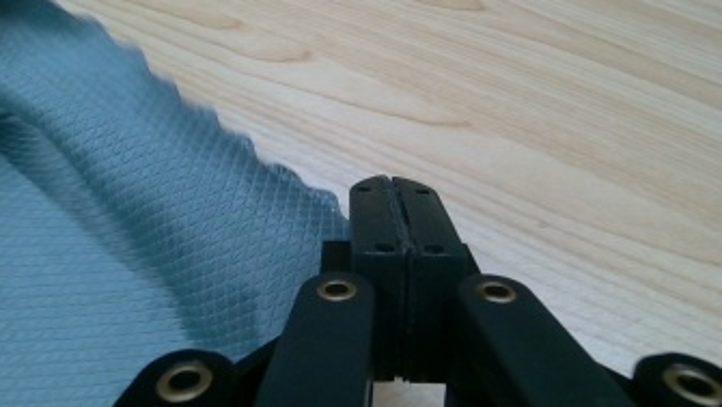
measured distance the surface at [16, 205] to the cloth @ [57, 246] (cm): 2.0
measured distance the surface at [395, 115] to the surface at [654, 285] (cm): 9.5
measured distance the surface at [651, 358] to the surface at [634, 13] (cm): 18.6
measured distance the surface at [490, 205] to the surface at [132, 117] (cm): 10.8
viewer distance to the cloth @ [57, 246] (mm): 115
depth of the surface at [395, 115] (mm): 164
